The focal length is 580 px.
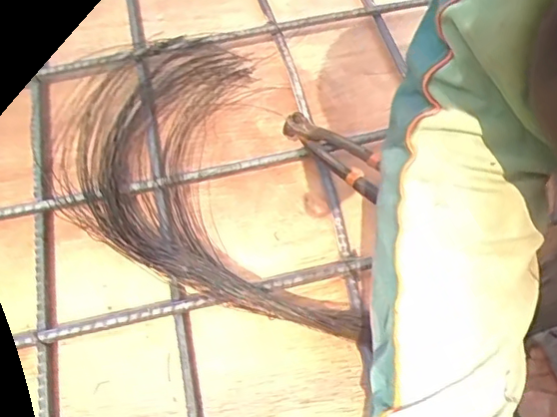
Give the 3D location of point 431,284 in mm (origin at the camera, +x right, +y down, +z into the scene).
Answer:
(78, 39, 298)

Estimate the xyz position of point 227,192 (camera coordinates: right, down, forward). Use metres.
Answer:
(-0.055, -0.018, 0.628)

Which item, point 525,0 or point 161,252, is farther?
point 161,252

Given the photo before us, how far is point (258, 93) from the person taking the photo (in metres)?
0.702

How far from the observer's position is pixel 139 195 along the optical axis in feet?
2.009

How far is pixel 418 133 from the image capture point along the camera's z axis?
30.5 cm

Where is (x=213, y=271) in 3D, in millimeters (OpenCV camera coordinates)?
(-58, 57, 519)

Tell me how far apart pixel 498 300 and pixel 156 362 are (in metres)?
0.322

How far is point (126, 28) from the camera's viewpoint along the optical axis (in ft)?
2.628

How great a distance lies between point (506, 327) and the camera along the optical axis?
0.307 meters

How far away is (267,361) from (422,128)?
29.2 centimetres

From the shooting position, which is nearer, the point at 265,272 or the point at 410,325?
the point at 410,325

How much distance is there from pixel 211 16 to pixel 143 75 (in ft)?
0.531

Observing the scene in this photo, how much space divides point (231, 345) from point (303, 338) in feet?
0.222

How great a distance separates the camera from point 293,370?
514mm

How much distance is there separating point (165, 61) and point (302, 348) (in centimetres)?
39.4

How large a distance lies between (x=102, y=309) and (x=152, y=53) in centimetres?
32.3

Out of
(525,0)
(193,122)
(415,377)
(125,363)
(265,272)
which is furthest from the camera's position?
(193,122)

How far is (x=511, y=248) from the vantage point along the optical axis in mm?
310

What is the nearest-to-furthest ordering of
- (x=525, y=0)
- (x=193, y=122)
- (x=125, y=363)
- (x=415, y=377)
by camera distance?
(x=525, y=0) < (x=415, y=377) < (x=125, y=363) < (x=193, y=122)

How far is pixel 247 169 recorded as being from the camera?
0.624 meters

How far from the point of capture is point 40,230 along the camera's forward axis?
580 millimetres

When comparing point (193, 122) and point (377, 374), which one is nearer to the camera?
point (377, 374)
